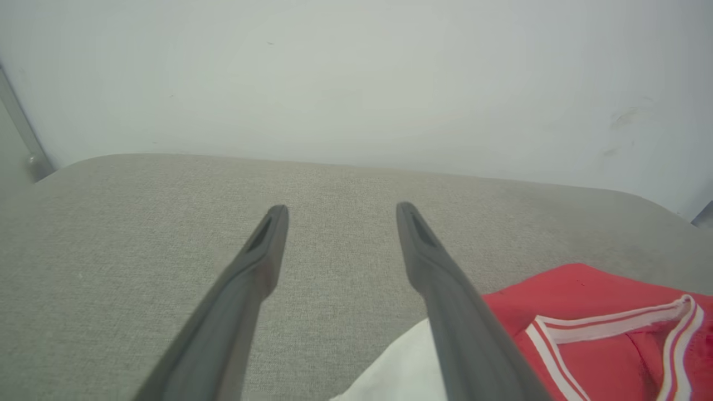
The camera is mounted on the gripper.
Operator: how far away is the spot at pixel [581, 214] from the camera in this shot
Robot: It's 41.8 cm away.
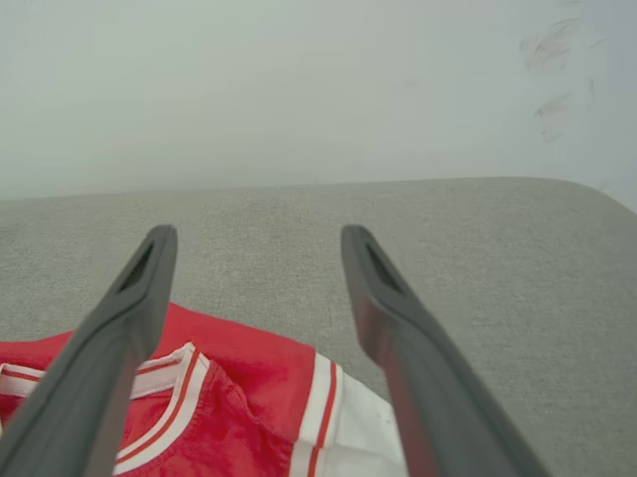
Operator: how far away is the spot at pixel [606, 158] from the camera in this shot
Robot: It's 71.1 cm away.
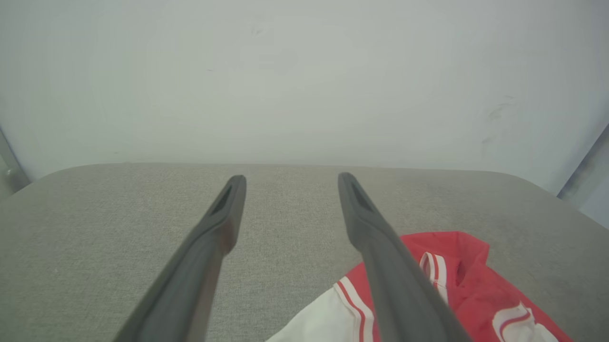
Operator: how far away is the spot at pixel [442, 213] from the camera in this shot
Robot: It's 38.9 cm away.
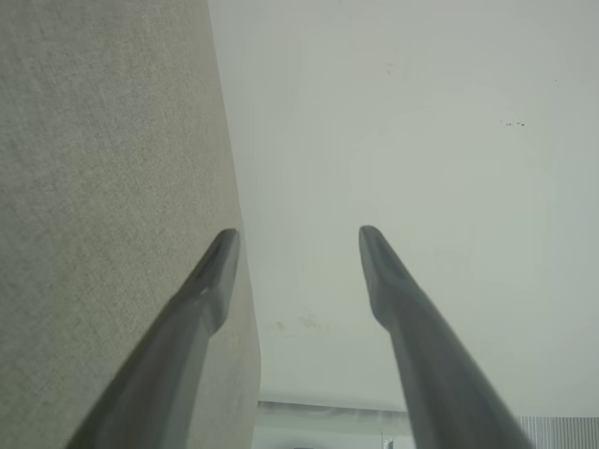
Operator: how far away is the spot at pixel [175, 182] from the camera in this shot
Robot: It's 25.1 cm away.
